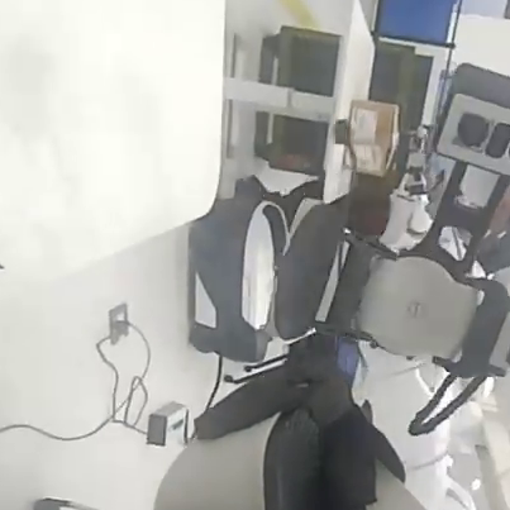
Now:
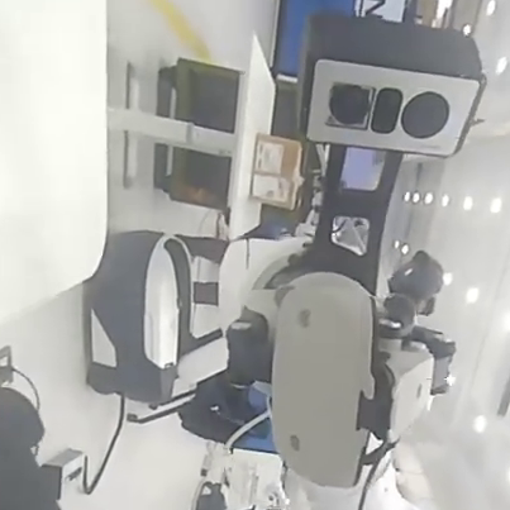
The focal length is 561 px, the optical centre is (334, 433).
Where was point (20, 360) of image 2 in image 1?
[135, 316]
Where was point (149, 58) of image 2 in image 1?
[254, 28]
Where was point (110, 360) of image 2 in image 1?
[211, 320]
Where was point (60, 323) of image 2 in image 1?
[169, 284]
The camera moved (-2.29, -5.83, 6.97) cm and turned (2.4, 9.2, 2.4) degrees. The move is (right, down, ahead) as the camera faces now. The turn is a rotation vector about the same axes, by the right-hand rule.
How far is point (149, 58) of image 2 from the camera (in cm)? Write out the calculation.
Match in image 1: (254, 28)
Lens distortion: small
Corrected for the turn = (254, 28) rotated by (-2.4, -9.2, -2.4) degrees = (146, 54)
Disparity in y = 54 − 58 = -4 px, too small to triangulate
Depth ≈ 243.9 cm
